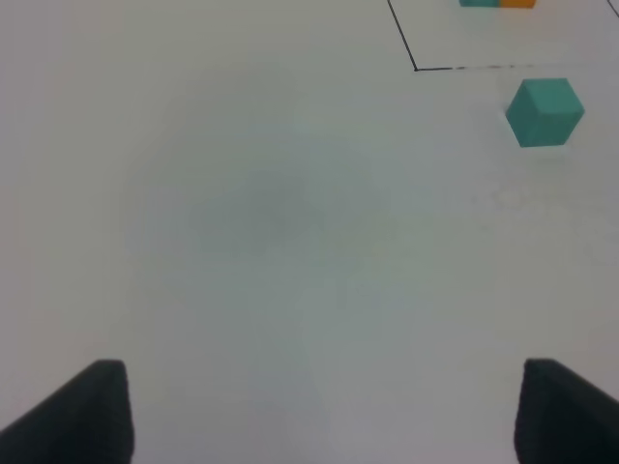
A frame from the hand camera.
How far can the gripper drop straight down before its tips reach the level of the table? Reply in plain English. The tool tip's height over the table is 22.2 centimetres.
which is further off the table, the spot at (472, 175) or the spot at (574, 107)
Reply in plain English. Of the spot at (472, 175) and the spot at (574, 107), the spot at (574, 107) is higher.
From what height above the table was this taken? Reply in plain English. The camera is 33.9 centimetres above the table.
